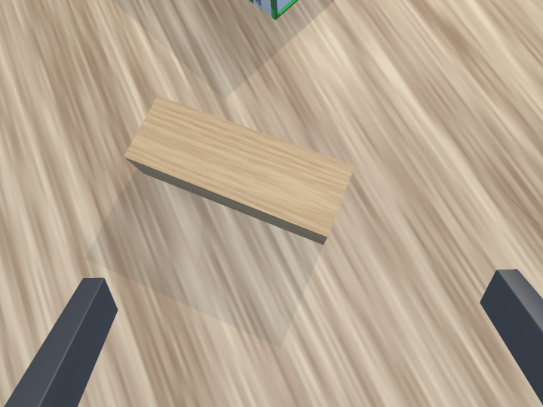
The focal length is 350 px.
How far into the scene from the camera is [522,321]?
0.251ft

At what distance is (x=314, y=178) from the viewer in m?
0.141

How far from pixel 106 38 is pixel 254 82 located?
3.45 inches

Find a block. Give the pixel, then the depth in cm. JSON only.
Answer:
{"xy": [240, 168], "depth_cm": 14.4}

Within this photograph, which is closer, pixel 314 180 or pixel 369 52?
pixel 314 180

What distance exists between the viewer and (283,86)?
17.6 cm

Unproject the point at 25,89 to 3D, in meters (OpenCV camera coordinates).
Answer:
(-0.131, -0.061, 0.186)

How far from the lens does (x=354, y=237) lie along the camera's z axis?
0.154 metres

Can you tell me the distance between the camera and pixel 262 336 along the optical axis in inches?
5.71

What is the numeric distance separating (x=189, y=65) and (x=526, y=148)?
0.550ft

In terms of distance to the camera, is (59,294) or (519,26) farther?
(519,26)

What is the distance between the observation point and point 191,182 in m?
0.144

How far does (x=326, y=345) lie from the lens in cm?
14.3

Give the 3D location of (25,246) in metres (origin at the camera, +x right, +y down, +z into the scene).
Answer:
(-0.114, 0.020, 0.162)

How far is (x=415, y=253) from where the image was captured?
5.90 inches

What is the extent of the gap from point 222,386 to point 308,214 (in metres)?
0.078

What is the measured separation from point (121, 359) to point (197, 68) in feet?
0.466
